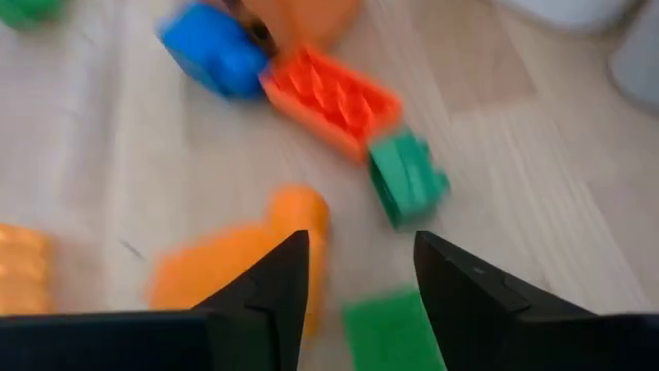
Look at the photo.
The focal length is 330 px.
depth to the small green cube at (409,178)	13.1cm
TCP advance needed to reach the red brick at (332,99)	7.1cm
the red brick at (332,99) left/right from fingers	Left 1.1cm
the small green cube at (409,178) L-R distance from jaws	Right 2.0cm
